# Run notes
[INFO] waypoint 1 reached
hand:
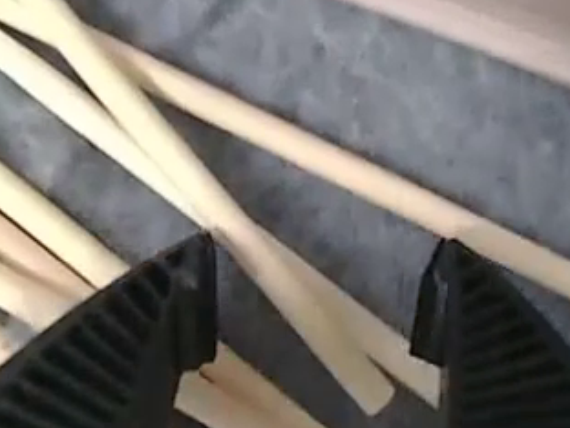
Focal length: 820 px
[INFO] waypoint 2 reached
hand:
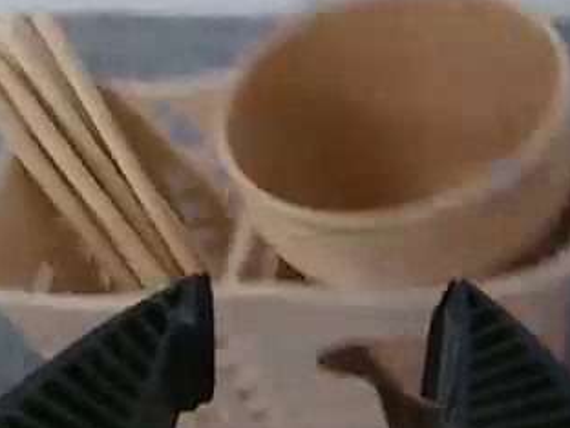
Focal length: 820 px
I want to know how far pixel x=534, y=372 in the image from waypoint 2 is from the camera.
10.1 cm.
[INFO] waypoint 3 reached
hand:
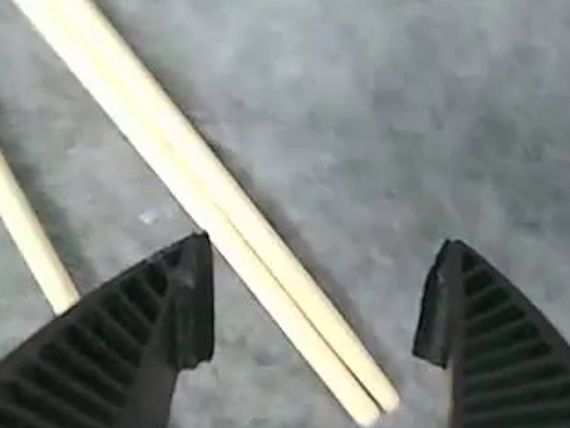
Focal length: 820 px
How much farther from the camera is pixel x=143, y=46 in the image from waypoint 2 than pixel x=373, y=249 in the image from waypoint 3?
29.9 cm.
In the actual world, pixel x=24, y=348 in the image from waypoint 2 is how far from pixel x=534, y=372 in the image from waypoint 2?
30.4 cm.
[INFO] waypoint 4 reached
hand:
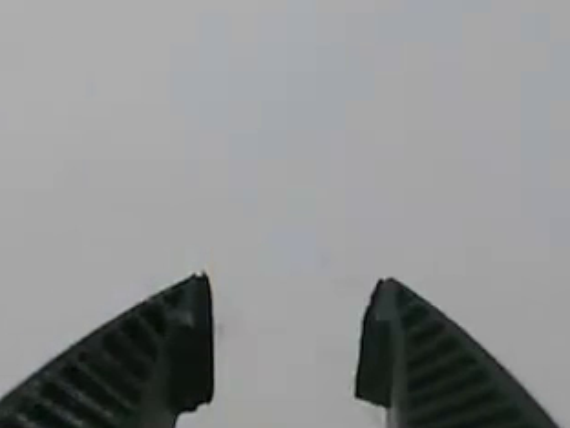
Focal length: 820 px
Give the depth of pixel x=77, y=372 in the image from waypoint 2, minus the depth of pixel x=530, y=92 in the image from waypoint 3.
-6.4 cm.
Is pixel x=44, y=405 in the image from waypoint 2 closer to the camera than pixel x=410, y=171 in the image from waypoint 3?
Yes.
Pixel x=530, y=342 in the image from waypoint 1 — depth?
10.5 cm.
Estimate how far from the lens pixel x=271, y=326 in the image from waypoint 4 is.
39.1 cm.
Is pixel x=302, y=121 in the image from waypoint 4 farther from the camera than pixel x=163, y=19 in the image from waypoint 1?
Yes.
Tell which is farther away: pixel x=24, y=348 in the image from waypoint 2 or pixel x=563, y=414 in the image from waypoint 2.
Pixel x=24, y=348 in the image from waypoint 2.
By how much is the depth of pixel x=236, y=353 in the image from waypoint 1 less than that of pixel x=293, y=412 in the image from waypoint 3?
4.8 cm.
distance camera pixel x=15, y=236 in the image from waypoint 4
45.1 cm.
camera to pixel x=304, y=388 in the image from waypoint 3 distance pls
18.3 cm.
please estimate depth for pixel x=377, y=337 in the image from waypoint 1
13.4 cm.
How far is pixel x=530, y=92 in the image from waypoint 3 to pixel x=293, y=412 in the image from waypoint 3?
8.5 cm.
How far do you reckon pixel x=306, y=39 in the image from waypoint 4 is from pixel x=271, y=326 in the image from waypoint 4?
13.5 cm.
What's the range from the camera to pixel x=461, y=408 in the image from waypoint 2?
9.7 cm.
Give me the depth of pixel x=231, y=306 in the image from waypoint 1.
13.6 cm.
